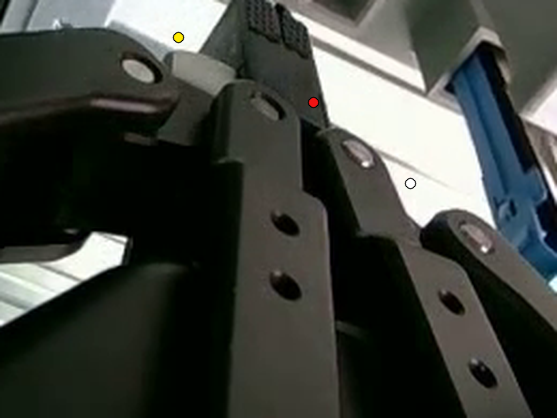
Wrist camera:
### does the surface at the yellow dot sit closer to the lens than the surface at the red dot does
No.

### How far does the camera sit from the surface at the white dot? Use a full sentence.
The z-distance from the camera to the surface at the white dot is 44.7 centimeters.

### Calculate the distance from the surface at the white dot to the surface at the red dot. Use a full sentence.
Measured point to point, the surface at the white dot and the surface at the red dot are 31.3 centimeters apart.

